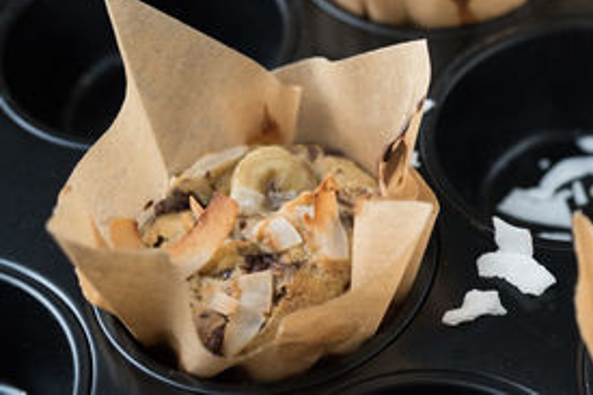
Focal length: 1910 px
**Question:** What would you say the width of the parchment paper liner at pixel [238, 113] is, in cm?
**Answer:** around 7.3cm

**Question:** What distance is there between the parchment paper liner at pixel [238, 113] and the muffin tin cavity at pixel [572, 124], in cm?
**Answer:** around 10.0cm

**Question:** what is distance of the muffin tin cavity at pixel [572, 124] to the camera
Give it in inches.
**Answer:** around 18.8in

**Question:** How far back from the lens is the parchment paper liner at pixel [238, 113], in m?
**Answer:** around 0.409m

